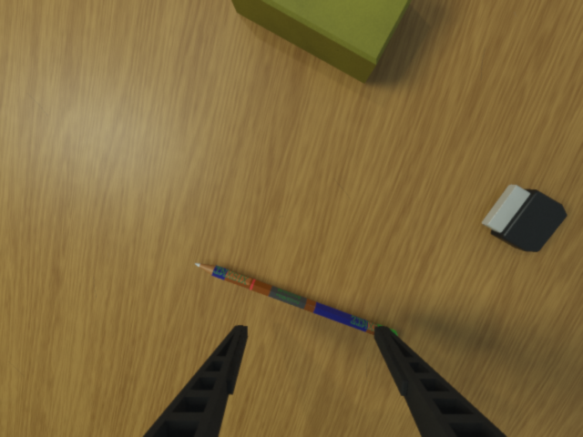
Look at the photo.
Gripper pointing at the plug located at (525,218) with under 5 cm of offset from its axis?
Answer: no
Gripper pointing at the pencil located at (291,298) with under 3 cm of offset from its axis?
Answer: yes
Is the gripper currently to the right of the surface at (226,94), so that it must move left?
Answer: yes
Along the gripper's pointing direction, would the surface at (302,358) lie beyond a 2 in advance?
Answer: no
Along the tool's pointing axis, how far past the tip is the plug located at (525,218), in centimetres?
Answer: 1.7 cm
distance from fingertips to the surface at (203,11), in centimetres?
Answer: 18.3 cm
